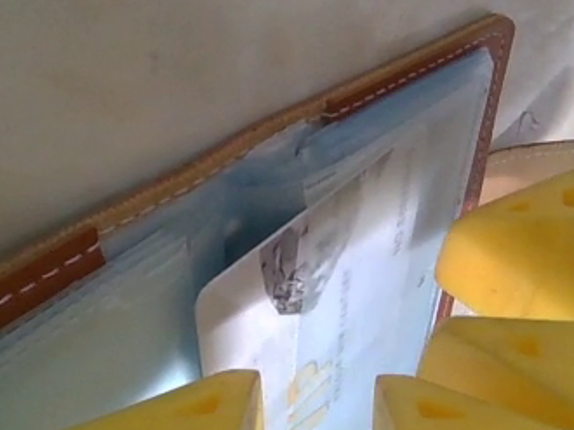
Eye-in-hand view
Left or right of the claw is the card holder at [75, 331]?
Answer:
For the card holder at [75, 331], it's left.
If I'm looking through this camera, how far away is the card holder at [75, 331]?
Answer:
0.087 m.
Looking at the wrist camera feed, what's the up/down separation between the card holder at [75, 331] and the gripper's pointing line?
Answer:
Jog 0.013 m up.
